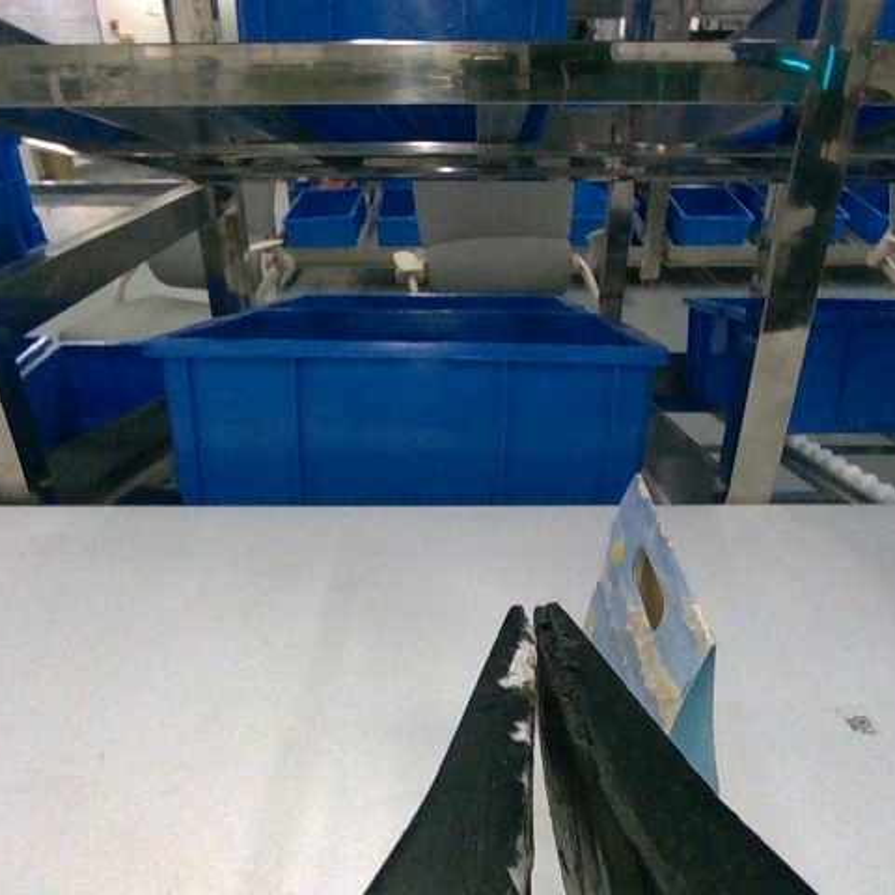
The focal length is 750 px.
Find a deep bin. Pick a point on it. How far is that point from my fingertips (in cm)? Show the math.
Where the fingertips would meet: pixel (532, 634), depth ≈ 10.0 cm
Deep bin: pixel (325, 405), depth ≈ 68.5 cm
Ahead = object depth − fingertip depth = 68.5 − 10.0 = 58.5 cm
Right of the fingertips ≈ -13.8 cm
Down from the fingertips ≈ -7.7 cm
Distance = √(ahead² + right² + down²) = √(58.5² + (-13.8)² + (-7.7)²) = 60.6 cm
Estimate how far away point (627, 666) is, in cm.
34.4
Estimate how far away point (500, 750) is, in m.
0.072
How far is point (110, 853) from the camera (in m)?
0.361
